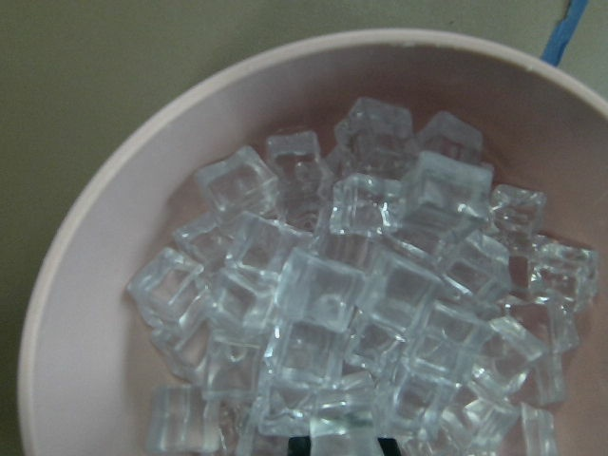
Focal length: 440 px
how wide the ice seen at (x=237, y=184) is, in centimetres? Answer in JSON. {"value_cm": 2.6}
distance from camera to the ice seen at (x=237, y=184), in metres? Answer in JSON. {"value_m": 0.160}
